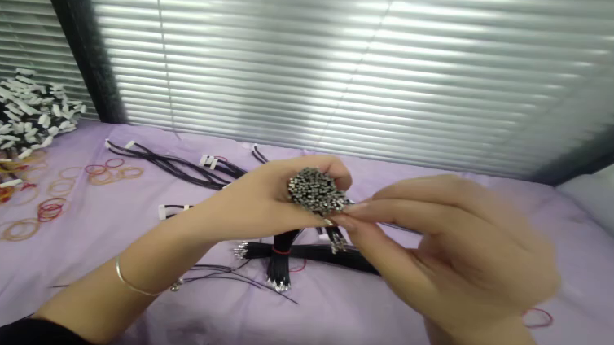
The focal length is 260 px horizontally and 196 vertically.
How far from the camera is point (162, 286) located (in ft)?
0.563

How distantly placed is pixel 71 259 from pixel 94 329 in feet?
0.588

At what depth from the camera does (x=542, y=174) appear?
79.8 centimetres

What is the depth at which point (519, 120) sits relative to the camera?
0.645 metres

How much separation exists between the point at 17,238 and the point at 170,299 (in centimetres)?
25.5

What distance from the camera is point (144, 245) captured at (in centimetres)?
15.9

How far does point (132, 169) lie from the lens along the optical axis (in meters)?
0.434

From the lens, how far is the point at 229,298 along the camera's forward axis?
293 millimetres

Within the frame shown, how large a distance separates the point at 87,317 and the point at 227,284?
17.4 centimetres

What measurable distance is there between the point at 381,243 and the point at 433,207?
0.114ft

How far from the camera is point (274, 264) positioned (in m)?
0.340

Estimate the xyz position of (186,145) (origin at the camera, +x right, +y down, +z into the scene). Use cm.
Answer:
(-26.3, -8.1, 52.8)

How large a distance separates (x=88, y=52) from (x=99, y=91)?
0.324 ft

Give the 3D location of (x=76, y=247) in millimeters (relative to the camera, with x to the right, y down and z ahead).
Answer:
(-313, 139, 275)

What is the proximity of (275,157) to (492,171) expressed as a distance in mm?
527

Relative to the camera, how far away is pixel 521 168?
0.778m

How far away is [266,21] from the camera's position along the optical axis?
463mm

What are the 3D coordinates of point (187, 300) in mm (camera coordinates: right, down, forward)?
(-139, 207, 272)
